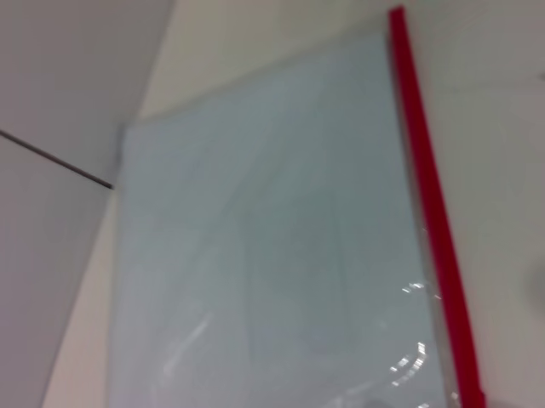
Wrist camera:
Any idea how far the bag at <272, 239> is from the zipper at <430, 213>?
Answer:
10.1cm.
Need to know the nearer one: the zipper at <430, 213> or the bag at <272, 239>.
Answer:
The zipper.
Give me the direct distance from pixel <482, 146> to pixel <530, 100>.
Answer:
3.4cm.
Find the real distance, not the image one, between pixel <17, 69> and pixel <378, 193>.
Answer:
24.4cm.
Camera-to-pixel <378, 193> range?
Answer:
31.0cm.
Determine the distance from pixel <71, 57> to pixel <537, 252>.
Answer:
31.9cm.
